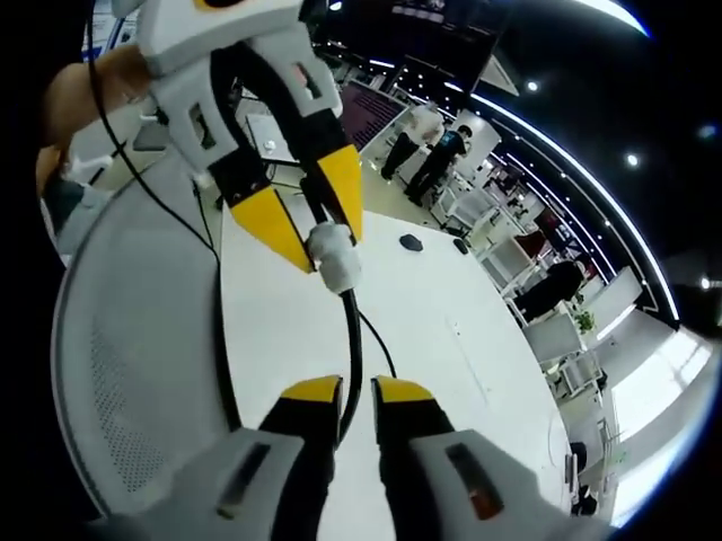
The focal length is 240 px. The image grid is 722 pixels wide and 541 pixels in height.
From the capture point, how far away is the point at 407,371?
0.460 metres

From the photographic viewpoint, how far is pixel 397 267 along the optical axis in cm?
70.1

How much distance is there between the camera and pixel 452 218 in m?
2.778

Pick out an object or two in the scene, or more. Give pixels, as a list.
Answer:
- black cable (355, 339)

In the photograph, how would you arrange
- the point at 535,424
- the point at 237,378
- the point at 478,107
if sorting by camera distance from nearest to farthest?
1. the point at 237,378
2. the point at 535,424
3. the point at 478,107

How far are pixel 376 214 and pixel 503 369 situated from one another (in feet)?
2.364

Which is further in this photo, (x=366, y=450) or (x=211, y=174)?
(x=366, y=450)

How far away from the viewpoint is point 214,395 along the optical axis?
253 mm

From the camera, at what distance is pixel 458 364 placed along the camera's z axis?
55.4cm

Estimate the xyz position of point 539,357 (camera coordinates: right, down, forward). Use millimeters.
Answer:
(1078, 512, 1062)

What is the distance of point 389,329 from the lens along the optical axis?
51.4cm

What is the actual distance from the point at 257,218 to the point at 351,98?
78.0 centimetres

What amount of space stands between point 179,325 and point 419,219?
359.3 centimetres

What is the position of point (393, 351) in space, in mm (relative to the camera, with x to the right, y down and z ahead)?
(69, 165, 478)

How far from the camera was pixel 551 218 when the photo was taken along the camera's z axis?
7.962 ft

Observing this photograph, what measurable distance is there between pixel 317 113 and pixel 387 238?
70.9 centimetres

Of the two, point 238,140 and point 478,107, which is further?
point 478,107

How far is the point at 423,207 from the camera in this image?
4.009 m
